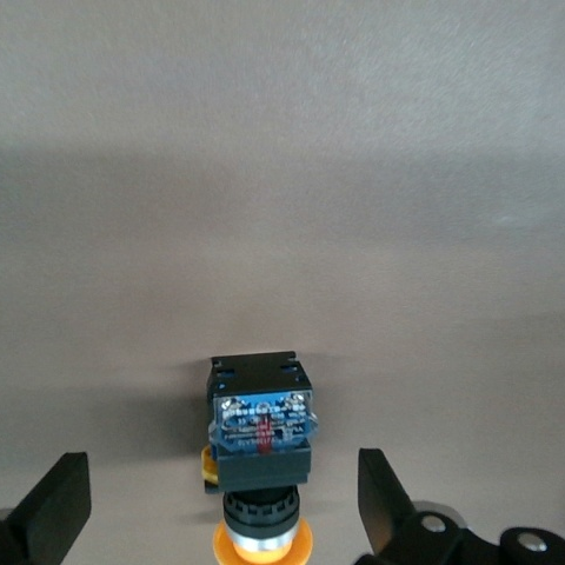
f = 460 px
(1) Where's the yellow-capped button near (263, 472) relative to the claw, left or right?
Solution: right
